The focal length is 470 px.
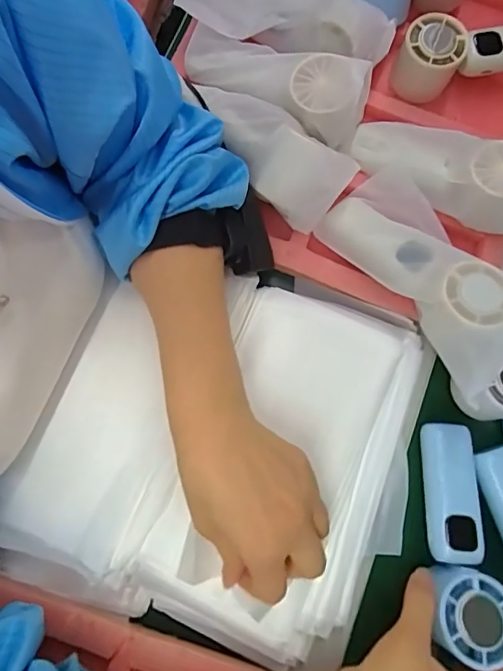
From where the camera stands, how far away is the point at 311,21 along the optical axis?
13.86 inches

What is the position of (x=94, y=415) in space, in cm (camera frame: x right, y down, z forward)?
(-11.6, 5.7, 36.1)

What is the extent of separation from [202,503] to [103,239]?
18.4 cm

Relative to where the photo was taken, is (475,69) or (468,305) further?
(475,69)

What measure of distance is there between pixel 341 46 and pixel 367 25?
0.091ft

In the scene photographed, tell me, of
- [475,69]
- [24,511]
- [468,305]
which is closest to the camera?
[468,305]

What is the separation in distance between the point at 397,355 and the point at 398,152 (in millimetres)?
168

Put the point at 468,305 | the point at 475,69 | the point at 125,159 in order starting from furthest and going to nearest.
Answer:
1. the point at 475,69
2. the point at 468,305
3. the point at 125,159

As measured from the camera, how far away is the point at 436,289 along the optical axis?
1.092 feet

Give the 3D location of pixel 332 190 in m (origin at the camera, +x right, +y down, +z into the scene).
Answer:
(0.059, -0.106, 0.325)

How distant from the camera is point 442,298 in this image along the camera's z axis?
330 mm

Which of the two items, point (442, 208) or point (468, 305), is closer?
point (468, 305)

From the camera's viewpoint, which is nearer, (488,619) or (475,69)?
(488,619)

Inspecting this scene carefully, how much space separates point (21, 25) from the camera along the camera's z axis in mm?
182

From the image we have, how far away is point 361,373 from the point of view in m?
0.352

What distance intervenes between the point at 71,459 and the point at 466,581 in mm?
293

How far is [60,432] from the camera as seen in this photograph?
361 millimetres

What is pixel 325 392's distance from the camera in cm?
34.6

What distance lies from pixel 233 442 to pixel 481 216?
0.261 meters

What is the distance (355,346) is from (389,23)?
0.270m

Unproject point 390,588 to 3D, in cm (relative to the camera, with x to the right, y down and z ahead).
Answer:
(10.5, 18.6, 37.5)

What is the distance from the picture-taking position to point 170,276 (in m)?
0.311

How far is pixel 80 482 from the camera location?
14.13 inches
